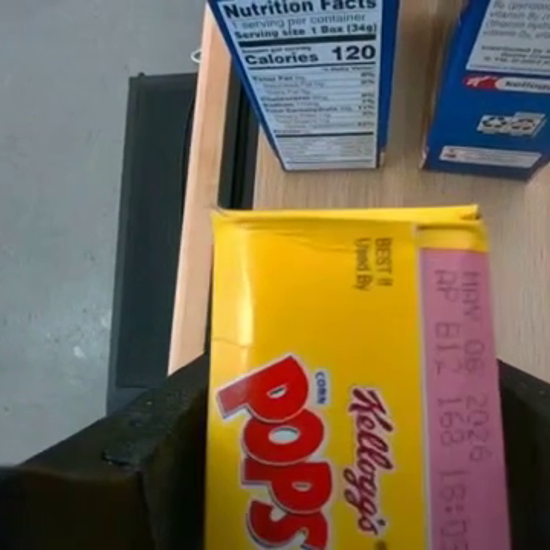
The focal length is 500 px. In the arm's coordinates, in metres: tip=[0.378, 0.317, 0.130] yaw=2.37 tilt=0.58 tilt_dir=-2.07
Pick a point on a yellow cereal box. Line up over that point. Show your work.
Yellow cereal box: at (350, 399)
Spot straight below the gripper: (344, 366)
Gap right in the image ≈ 0.004 m
Gap up in the image ≈ -0.006 m
Image right, in the arm's axes = (cos(yaw), sin(yaw)) = (cos(2.37), sin(2.37)) = (-0.717, 0.697)
Image up, in the arm's axes = (-sin(yaw), cos(yaw)) = (-0.697, -0.717)
Move = gap right × image right + gap up × image up = 0.004 × (-0.717, 0.697) + (-0.006) × (-0.697, -0.717) = (0.001, 0.007) m
New position = tip + move = (0.378, 0.317) + (0.001, 0.007) = (0.379, 0.324) m
Distance to move = √(0.001² + 0.007²) = 0.007 m
Lined up to begin with (within 0.02 m)? 0.007 < 0.02, so yes
